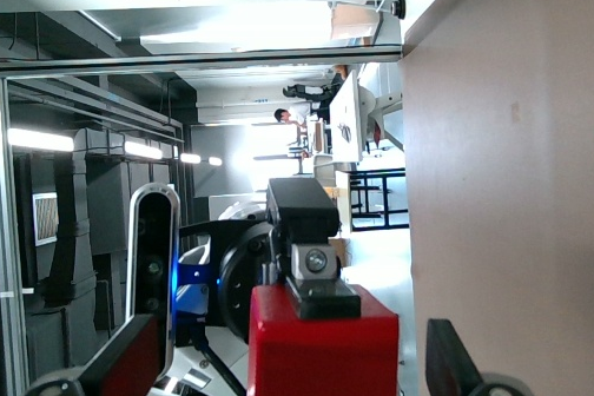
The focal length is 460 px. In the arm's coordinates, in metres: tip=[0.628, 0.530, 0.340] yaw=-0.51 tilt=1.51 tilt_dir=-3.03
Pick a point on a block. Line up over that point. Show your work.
Block: at (323, 387)
Spot straight below the gripper: (295, 329)
Gap right in the picture ≈ 0.021 m
Gap up in the picture ≈ -0.001 m
Picture right, in the arm's axes = (cos(yaw), sin(yaw)) = (cos(-0.51), sin(-0.51)) = (0.873, -0.488)
Picture up, in the arm's axes = (-sin(yaw), cos(yaw)) = (0.488, 0.873)
Move = gap right * picture right + gap up * picture up = 0.021 * (0.873, -0.488) + (-0.001) * (0.488, 0.873) = (0.018, -0.011) m
New position = tip + move = (0.628, 0.530) + (0.018, -0.011) = (0.646, 0.519) m
Length of the move = sqrt(0.018^2 + (-0.011)^2) = 0.021 m
Already lined up (within 0.02 m)? 0.021 >= 0.02, so no
